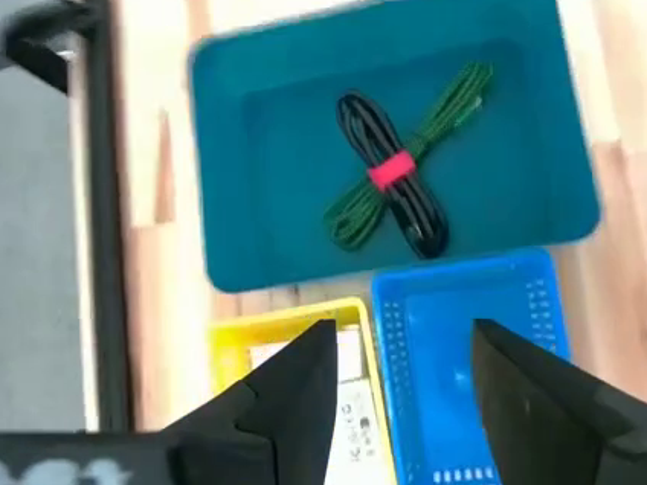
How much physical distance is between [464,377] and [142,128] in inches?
13.38

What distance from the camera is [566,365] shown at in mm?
79

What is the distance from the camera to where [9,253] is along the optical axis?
1524mm

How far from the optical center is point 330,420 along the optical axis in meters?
0.09

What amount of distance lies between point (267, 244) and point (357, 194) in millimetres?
84

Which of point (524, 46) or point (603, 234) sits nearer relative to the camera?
point (603, 234)

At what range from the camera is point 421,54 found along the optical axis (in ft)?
1.28

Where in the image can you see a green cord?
(458, 98)

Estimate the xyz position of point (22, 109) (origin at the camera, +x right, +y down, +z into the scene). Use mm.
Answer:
(-911, -404, 1581)

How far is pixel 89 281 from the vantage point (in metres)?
0.42

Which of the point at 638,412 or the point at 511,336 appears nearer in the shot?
the point at 638,412

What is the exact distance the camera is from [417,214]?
346 millimetres

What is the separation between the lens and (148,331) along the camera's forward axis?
417 millimetres

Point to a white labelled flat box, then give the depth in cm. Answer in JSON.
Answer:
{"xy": [359, 418], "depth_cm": 32.4}

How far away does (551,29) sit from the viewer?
31.7 centimetres

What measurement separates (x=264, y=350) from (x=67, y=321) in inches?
50.10

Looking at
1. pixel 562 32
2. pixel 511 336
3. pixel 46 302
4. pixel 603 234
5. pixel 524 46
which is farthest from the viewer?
pixel 46 302

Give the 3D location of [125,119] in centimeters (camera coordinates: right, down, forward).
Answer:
(-17.3, -10.8, 45.3)

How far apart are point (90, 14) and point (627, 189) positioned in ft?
1.51
